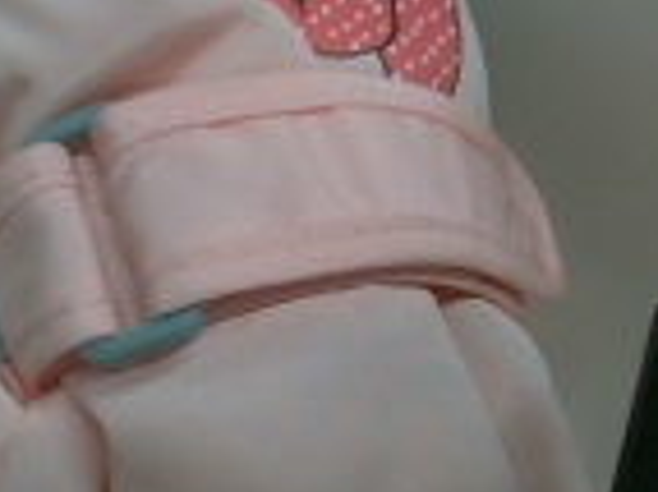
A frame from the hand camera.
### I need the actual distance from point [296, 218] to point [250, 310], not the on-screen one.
0.4 in

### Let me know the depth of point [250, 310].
3.7 in

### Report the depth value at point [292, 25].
4.3 in

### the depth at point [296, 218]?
3.8 in

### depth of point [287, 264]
3.8 in

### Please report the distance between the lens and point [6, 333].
3.7 in

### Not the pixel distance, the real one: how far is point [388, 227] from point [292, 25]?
1.0 in

